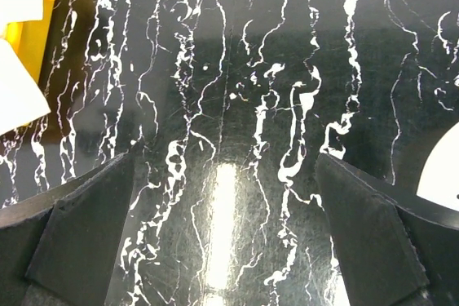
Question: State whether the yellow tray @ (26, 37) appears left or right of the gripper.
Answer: left

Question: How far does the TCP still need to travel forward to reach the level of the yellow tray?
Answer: 27.9 cm

